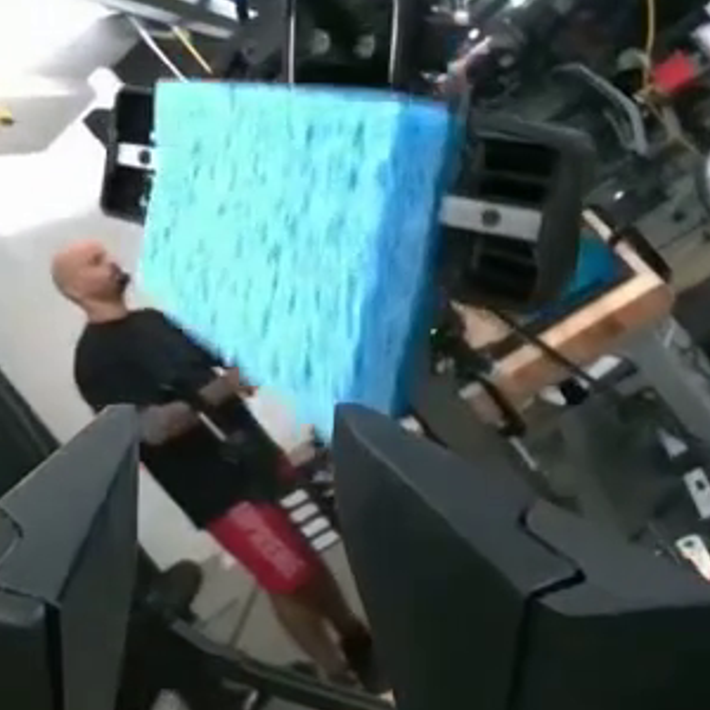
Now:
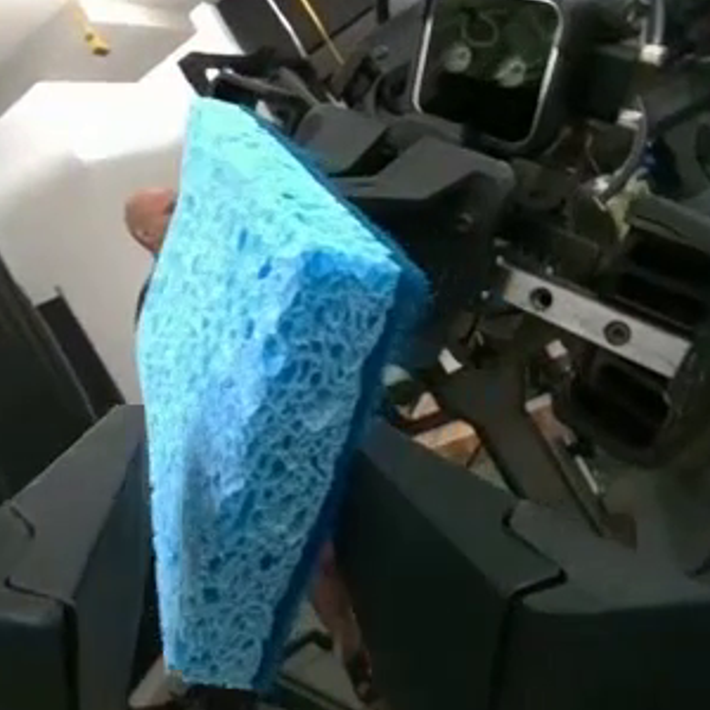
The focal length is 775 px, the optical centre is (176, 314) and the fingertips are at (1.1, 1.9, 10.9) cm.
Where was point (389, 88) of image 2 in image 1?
[261, 77]
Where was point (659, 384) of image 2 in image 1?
[527, 255]
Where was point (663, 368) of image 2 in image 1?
[527, 235]
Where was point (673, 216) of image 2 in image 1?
[507, 123]
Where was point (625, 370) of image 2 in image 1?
[501, 255]
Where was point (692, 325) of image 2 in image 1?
[540, 201]
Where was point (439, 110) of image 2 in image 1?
[312, 79]
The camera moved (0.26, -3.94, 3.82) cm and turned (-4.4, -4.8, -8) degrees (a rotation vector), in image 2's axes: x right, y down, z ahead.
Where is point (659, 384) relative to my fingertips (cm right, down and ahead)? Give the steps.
Match in image 1: (527, 255)
Lens distortion: small
Without the rotation = (527, 255) rotated by (4.4, 4.8, 8) degrees = (620, 248)
Shift in y = 248 - 384 = -136 px
Pixels from centre = 248 - 314 = -66 px
Depth = (focal length * move down - pixels from centre * move ahead) / shift = (775 * (-3.94) - (-66) * 3.82) / (-136) = (-3053.5 - (-252.12)) / (-136) = -2801.38 / (-136) = 20.6 cm
Right of the camera ~ 13.0 cm
Down from the camera ~ 1.9 cm
Offset = (right, down, depth) - fingertips = (13.0, 1.9, 20.6) - (1.1, 1.9, 10.9) = (11.9, 0.0, 9.7) cm
Between the fingers? no
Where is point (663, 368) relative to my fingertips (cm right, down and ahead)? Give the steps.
Match in image 1: (527, 235)
Lens distortion: small
Without the rotation = (527, 235) rotated by (4.4, 4.8, 8) degrees = (624, 227)
Shift in y = 227 - 368 = -141 px
Pixels from centre = 227 - 314 = -87 px
Depth = (focal length * move down - pixels from centre * move ahead) / shift = (775 * (-3.94) - (-87) * 3.82) / (-141) = (-3053.5 - (-332.34)) / (-141) = -2721.16 / (-141) = 19.3 cm
Right of the camera ~ 12.3 cm
Down from the camera ~ 1.4 cm
Offset = (right, down, depth) - fingertips = (12.3, 1.4, 19.3) - (1.1, 1.9, 10.9) = (11.2, -0.5, 8.4) cm
Between the fingers? no
